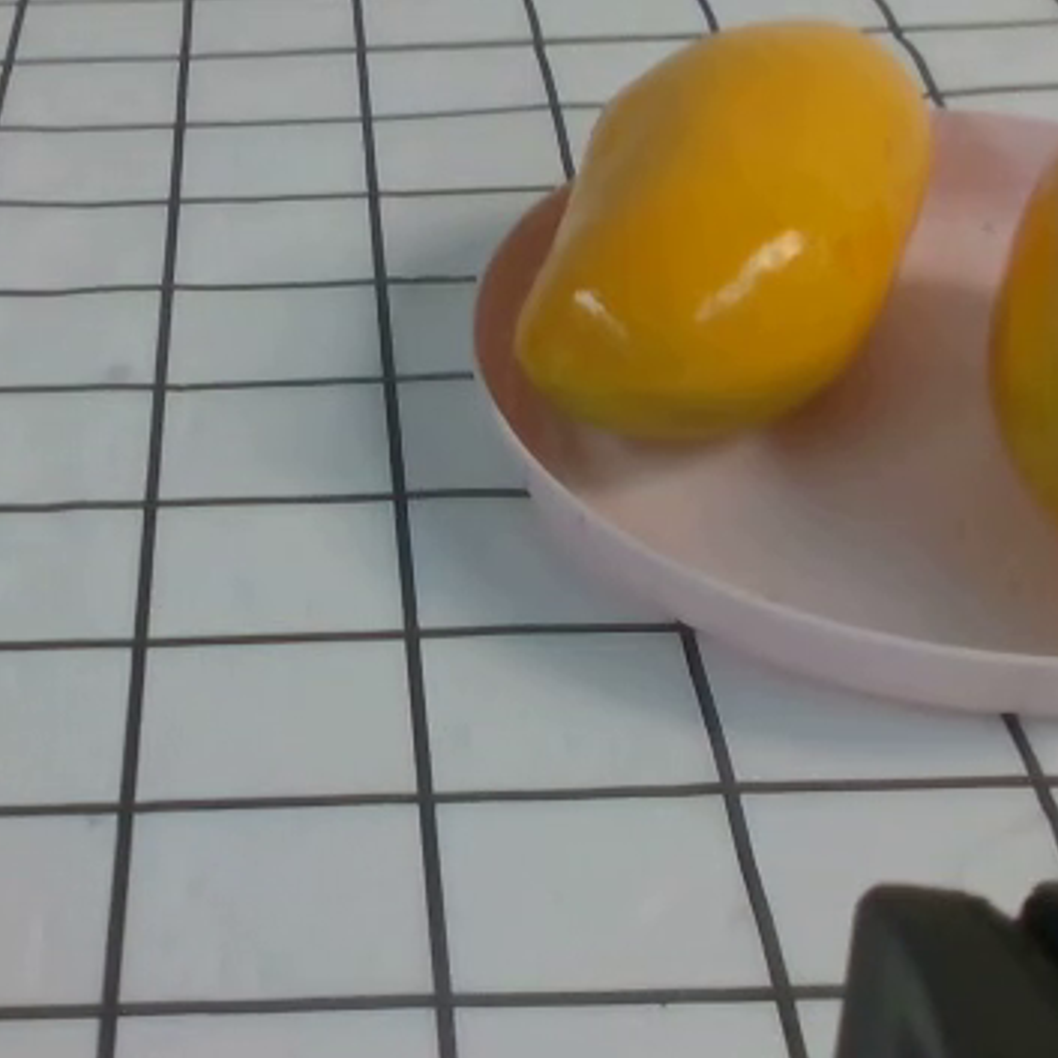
### How wide should I open the fingers to get around the plump orange-yellow fruit at pixel (747, 193)? (in inches) Leave out the unit.
2.4

### How far would I have to move to get from the plump orange-yellow fruit at pixel (747, 193) to the pale pink plate at pixel (867, 546) in a straight line? (in inches) Leave out the unit.
2.6

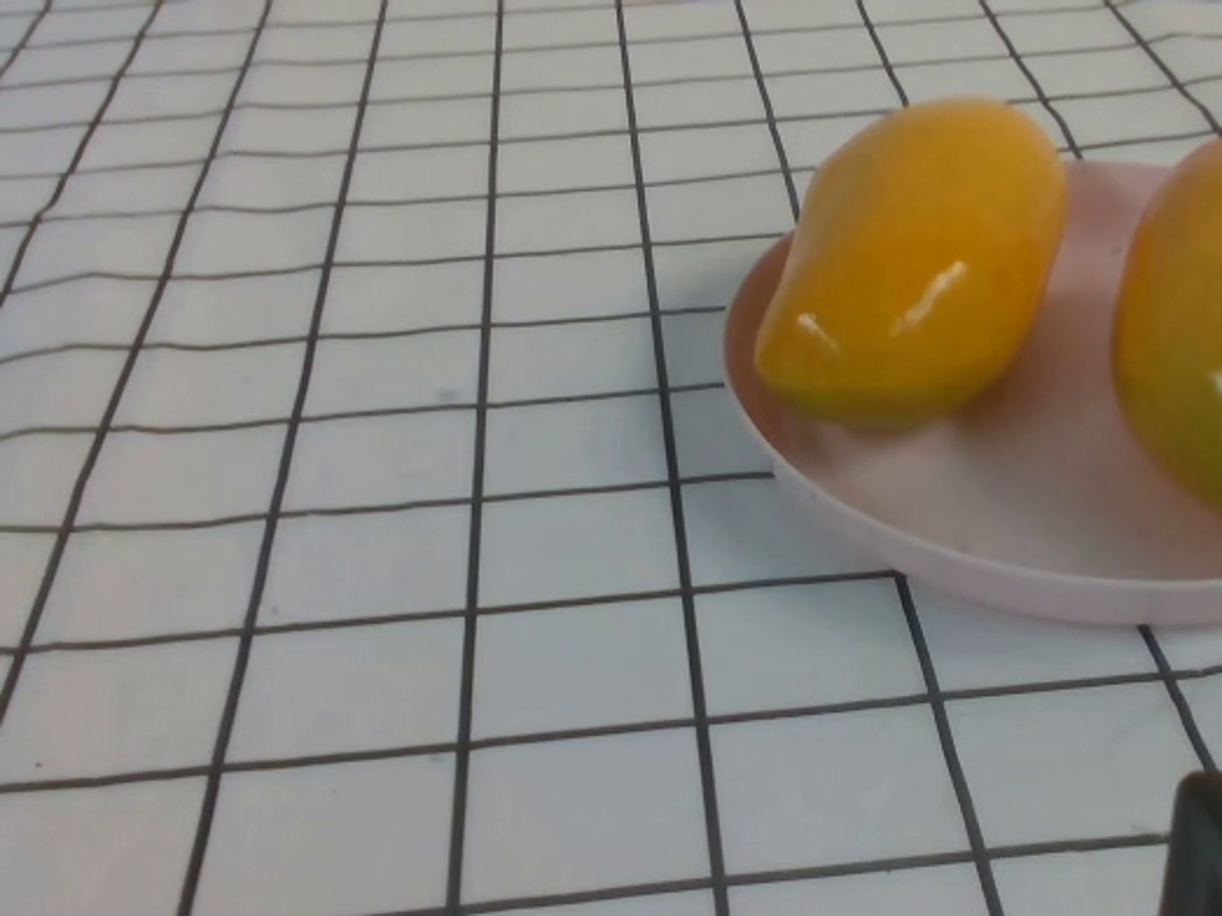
### How wide should I open the fingers to get around the plump orange-yellow mango-like fruit at pixel (931, 220)? (in inches) Leave out the unit.
2.4

### How far would I have to move to get from the plump orange-yellow mango-like fruit at pixel (931, 220) to the pale pink plate at pixel (1024, 503) in a straight line? (in inches) Leave out the unit.
2.7

